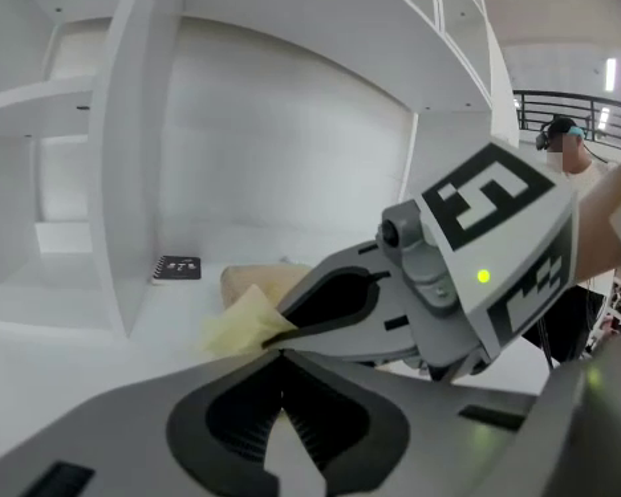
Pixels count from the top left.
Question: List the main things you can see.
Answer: I can see white shelving, a small black notebook, a pale yellow cloth-like item, a tan object, robot grippers with black-and-white markers, and a person in the background.

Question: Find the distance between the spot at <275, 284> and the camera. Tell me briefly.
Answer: 27.4 cm, roughly.

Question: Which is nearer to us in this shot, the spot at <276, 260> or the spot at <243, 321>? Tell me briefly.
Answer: The spot at <243, 321>, by the look of it.

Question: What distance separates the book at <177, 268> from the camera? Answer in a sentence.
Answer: I'd say 31.0 cm.

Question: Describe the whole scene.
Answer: Gray grippers reach into a white shelving unit, close to a pale yellow, cloth-like item and a tan object. A small black spiral notebook lies further back on the left. On the right, a person wearing headgear is in the background near a dark railing, with bright lights above.

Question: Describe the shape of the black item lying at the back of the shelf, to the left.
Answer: It is flat and roughly rectangular, with a spiral-bound edge.

